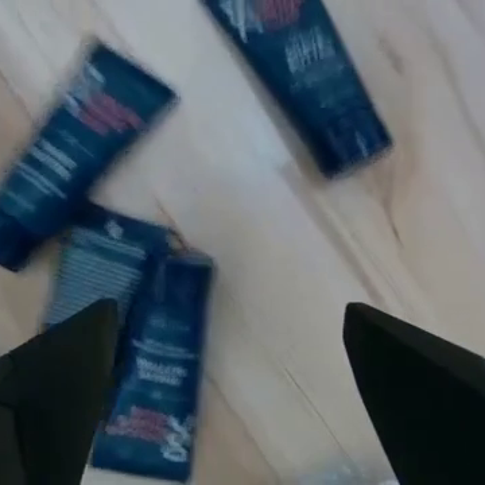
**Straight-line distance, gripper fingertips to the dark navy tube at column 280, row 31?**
Measured at the fingertips, my distance to the dark navy tube at column 280, row 31 is 5.0 inches.

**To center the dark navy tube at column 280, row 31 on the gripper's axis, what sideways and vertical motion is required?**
Aligning the claw with the dark navy tube at column 280, row 31 in the tool frame takes 1.0 inches right and 2.9 inches up.

